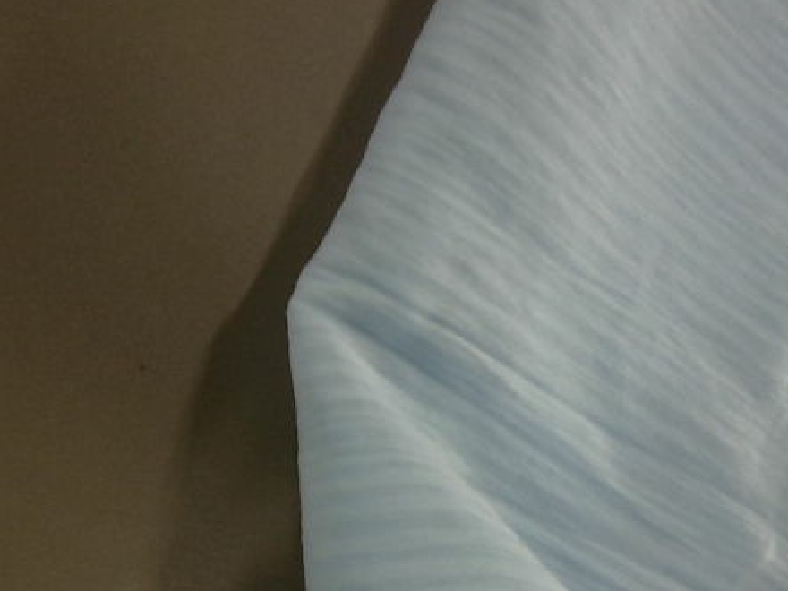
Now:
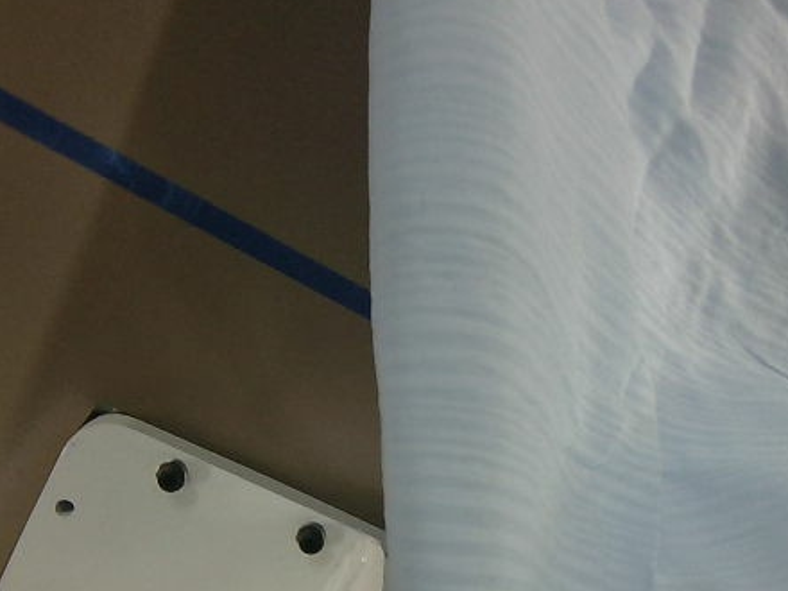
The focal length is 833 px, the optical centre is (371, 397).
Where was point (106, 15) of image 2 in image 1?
out of view
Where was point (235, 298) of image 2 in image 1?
out of view
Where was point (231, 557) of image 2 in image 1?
out of view
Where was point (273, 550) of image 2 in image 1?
out of view
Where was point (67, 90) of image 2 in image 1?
out of view
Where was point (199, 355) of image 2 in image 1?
out of view
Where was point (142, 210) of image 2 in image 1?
out of view
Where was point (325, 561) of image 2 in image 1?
out of view
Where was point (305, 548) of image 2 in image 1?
out of view
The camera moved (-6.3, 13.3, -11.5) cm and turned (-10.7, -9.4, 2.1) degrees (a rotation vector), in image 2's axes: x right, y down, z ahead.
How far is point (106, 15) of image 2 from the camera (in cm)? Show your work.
Match in image 1: out of view, so can't triangulate
Estimated depth ≈ 27.6 cm
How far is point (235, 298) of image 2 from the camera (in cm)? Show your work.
Match in image 1: out of view, so can't triangulate
Estimated depth ≈ 30.9 cm
